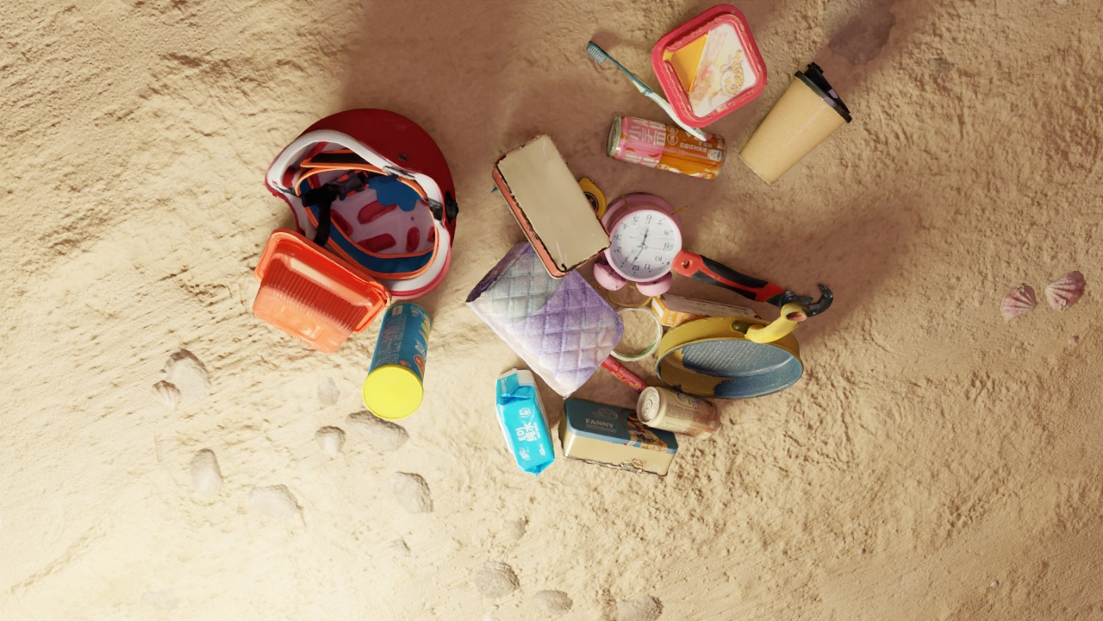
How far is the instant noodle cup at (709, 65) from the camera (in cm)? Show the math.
Edge pixels: (664, 95), (755, 42)
Real span parallel to the image plane ≈ 12.7 cm
Span in the image = √((755 − 664)² + (95 − 42)²) = 105 px
Focal length ≈ 790 px
Depth = focal length × real span / span in the image = 790 × 12.7 / 105 = 95.6 cm
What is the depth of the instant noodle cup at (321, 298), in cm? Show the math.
Edge pixels: (260, 258), (370, 324)
Real span parallel to the image plane ≈ 16.3 cm
Span in the image = √((370 − 260)² + (324 − 258)²) = 128 px
Depth = focal length × real span / span in the image = 790 × 16.3 / 128 = 100.6 cm
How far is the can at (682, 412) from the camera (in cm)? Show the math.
Edge pixels: (636, 403), (719, 422)
Real span parallel to the image plane ≈ 12.4 cm
Span in the image = √((719 − 636)² + (422 − 403)²) = 85 px
Depth = focal length × real span / span in the image = 790 × 12.4 / 85 = 115.2 cm
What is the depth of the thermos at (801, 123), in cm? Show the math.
Edge pixels: (742, 161), (833, 89)
Real span parallel to the image plane ≈ 14.8 cm
Span in the image = √((833 − 742)² + (161 − 89)²) = 116 px
Depth = focal length × real span / span in the image = 790 × 14.8 / 116 = 100.8 cm
